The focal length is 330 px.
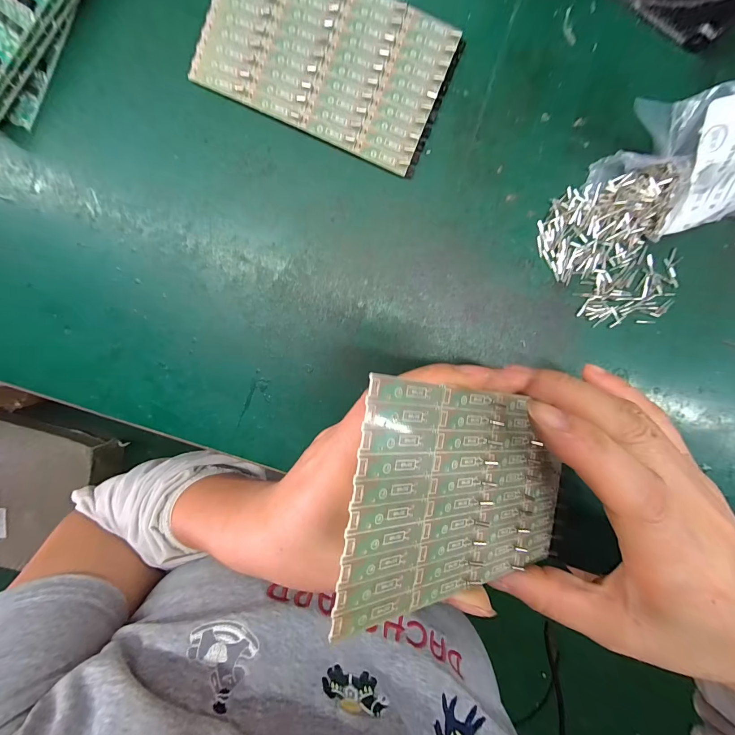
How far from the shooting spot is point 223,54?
17.7cm

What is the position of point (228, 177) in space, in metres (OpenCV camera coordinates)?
(-0.079, -0.108, 0.188)

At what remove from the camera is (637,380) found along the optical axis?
8.13 inches

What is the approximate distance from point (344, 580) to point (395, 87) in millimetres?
233

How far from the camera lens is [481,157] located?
0.191 m

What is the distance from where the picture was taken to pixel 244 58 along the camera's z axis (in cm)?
17.7

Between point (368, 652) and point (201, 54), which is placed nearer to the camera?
point (201, 54)

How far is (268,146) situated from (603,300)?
216mm

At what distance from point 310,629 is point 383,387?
0.629ft

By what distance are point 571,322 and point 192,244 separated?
0.751ft

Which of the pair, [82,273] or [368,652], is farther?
[368,652]

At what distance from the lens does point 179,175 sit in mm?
187

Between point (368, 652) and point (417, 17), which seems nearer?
point (417, 17)

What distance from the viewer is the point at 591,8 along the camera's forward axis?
0.605 feet

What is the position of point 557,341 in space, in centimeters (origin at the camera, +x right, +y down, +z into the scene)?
(11.7, -1.6, 20.3)

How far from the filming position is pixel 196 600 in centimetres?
20.4

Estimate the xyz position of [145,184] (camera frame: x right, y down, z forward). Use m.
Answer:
(-0.125, -0.103, 0.186)

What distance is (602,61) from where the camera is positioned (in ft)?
0.616

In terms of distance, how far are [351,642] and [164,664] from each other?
0.106m

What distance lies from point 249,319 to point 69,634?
19.7 centimetres

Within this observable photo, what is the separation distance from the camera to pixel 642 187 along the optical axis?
0.185 meters
